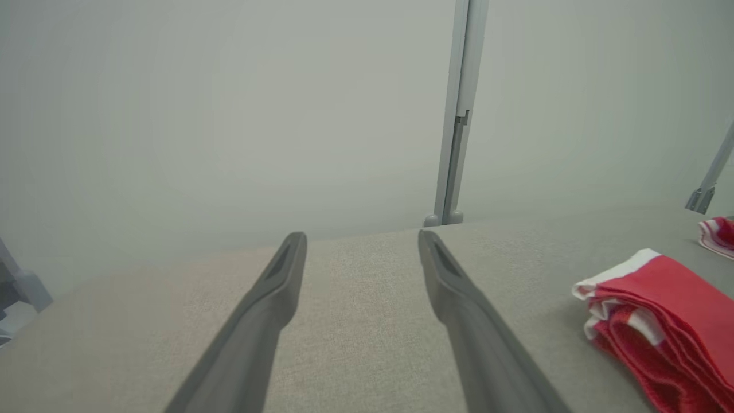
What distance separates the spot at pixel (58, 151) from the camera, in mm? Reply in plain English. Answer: The estimated depth of the spot at pixel (58, 151) from the camera is 498 millimeters.
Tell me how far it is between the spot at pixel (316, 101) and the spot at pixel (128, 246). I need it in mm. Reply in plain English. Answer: A straight line from the spot at pixel (316, 101) to the spot at pixel (128, 246) would be 531 millimeters long.
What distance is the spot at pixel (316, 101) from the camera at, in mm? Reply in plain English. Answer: The depth of the spot at pixel (316, 101) is 574 millimeters.
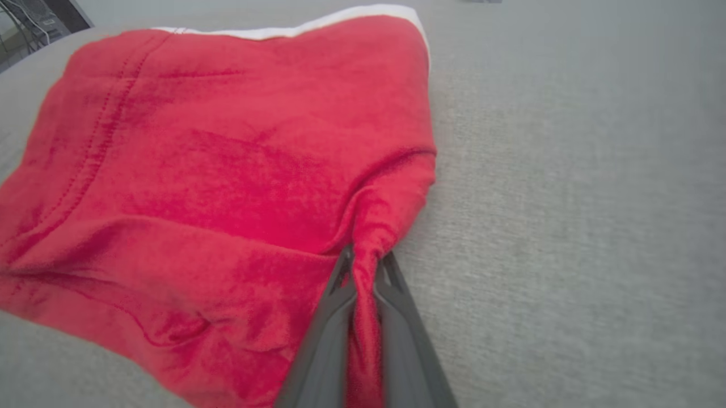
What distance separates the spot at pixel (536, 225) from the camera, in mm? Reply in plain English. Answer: The estimated depth of the spot at pixel (536, 225) from the camera is 115 millimeters.
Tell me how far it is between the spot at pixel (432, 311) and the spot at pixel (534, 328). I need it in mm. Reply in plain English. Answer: A straight line from the spot at pixel (432, 311) to the spot at pixel (534, 328) would be 35 millimeters long.
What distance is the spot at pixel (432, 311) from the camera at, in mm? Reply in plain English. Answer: The depth of the spot at pixel (432, 311) is 105 millimeters.
